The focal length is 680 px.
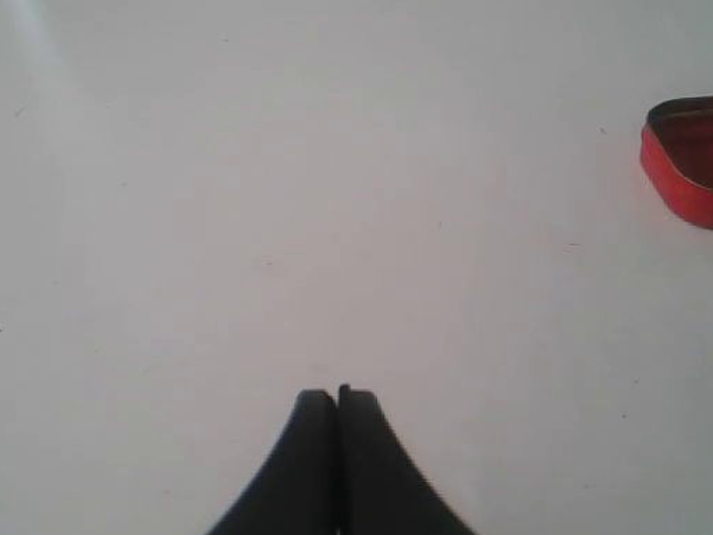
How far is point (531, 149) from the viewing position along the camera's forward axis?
426 mm

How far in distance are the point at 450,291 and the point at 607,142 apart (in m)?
0.17

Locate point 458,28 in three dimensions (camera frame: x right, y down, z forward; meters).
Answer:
(0.082, -0.191, 0.553)

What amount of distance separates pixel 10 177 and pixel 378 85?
254 mm

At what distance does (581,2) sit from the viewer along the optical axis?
0.57 meters

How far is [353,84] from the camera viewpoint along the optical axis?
49.6 centimetres

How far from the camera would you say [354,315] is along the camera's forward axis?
330mm

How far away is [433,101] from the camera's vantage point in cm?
47.4

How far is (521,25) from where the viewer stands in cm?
54.9

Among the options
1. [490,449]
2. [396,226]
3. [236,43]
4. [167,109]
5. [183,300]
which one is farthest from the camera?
[236,43]

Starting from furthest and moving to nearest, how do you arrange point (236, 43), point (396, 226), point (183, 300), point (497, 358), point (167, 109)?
point (236, 43)
point (167, 109)
point (396, 226)
point (183, 300)
point (497, 358)

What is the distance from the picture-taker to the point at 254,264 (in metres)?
0.36

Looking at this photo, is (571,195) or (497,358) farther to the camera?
(571,195)

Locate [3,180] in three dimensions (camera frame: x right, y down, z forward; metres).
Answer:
(-0.222, -0.055, 0.423)

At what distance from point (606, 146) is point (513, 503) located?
9.84 inches

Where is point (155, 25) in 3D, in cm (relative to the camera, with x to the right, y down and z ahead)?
(-17.2, -20.6, 57.8)

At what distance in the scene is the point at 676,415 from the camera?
0.28m

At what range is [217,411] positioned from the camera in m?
0.29

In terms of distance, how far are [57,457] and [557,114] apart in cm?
35.6

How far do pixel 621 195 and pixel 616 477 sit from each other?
17.9 cm

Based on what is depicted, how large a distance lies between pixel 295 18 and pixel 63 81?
19.6cm

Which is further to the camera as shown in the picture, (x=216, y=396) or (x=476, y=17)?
(x=476, y=17)

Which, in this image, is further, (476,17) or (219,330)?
(476,17)
